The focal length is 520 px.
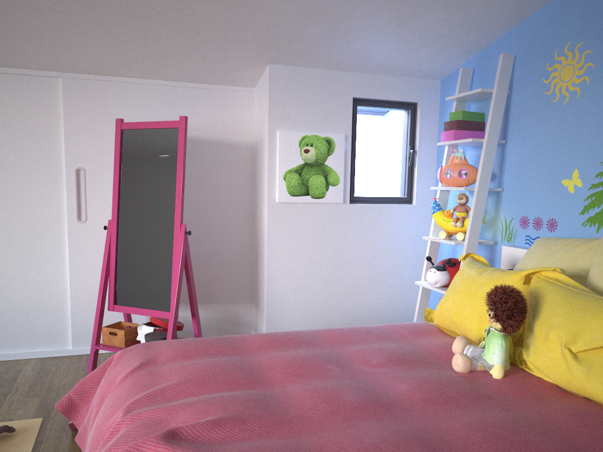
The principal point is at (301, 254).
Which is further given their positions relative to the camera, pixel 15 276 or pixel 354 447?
pixel 15 276

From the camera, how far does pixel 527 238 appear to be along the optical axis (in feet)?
9.24

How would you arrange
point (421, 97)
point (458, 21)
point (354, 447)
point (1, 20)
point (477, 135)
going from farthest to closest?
point (421, 97) > point (477, 135) > point (458, 21) > point (1, 20) > point (354, 447)

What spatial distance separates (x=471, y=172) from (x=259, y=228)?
4.50ft

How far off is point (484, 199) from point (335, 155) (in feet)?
3.21

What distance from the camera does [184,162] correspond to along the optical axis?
9.52ft

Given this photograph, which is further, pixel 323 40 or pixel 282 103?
pixel 282 103

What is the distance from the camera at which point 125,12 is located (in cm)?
253

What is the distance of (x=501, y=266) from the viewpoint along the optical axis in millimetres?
2892

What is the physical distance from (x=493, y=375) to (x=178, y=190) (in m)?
1.91

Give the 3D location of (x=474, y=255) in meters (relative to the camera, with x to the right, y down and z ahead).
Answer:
(0.85, 0.01, 2.57)

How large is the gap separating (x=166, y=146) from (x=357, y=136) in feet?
4.15

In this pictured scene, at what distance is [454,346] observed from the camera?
6.58 ft

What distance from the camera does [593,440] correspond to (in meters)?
1.38

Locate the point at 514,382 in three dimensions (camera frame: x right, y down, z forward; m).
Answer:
(0.71, 0.43, 1.74)

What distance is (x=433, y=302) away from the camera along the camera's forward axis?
369cm

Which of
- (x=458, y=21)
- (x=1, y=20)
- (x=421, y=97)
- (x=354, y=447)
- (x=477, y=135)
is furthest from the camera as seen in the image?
(x=421, y=97)

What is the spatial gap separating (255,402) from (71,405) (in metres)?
0.98

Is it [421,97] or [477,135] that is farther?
[421,97]

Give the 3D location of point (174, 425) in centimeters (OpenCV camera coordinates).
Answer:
(-35, 47, 144)

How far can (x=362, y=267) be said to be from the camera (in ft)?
11.6

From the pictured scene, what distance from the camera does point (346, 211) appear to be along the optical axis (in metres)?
3.45

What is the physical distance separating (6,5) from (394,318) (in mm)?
2875
